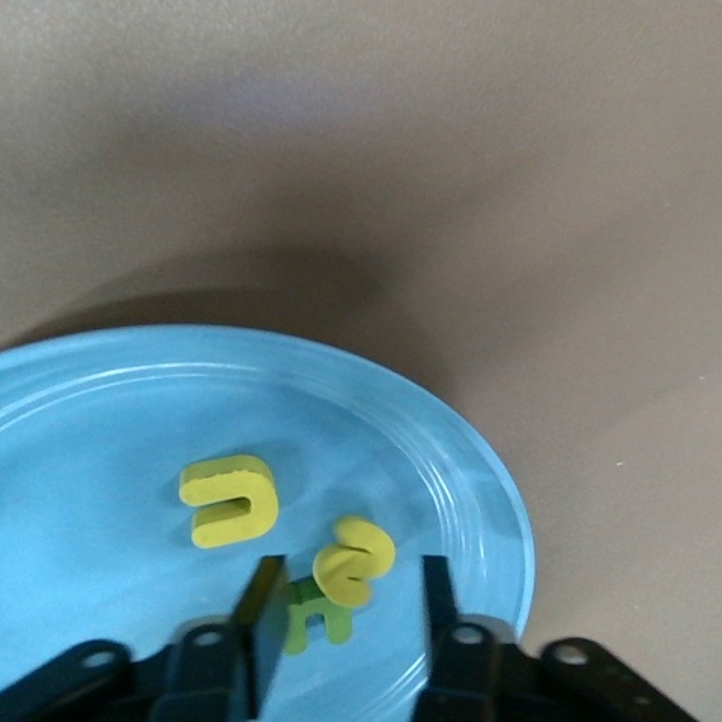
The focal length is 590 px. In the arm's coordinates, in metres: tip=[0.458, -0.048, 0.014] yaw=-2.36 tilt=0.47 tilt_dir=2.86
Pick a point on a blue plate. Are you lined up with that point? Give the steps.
Blue plate: at (48, 542)
Where the gripper would land: (348, 568)
Gap right in the image: about -0.079 m
Gap up in the image: about 0.020 m
Image right, in the arm's axes = (cos(yaw), sin(yaw)) = (cos(-2.36), sin(-2.36)) = (-0.710, -0.704)
Image up, in the arm's axes = (-sin(yaw), cos(yaw)) = (0.704, -0.710)
Move = gap right * image right + gap up * image up = -0.079 * (-0.710, -0.704) + 0.020 * (0.704, -0.710) = (0.070, 0.041) m
Target = tip + move = (0.458, -0.048) + (0.070, 0.041) = (0.528, -0.007) m
Distance to move = sqrt(0.070^2 + 0.041^2) = 0.081 m
Lined up (within 0.02 m)? 0.081 >= 0.02, so no
